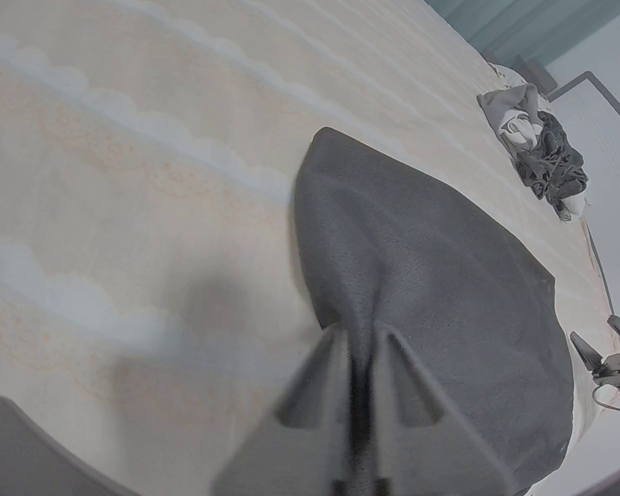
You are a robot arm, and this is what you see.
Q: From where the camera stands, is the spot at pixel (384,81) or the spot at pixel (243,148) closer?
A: The spot at pixel (243,148)
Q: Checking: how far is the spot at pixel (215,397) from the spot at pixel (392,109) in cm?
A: 23.7 centimetres
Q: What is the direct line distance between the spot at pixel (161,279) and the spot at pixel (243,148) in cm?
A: 7.1 centimetres
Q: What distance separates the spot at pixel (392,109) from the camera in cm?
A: 20.3 centimetres
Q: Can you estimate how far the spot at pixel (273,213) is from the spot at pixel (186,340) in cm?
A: 6.4 centimetres
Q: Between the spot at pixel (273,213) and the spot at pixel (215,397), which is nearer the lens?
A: The spot at pixel (215,397)
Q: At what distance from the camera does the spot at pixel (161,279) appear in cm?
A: 9.1 centimetres
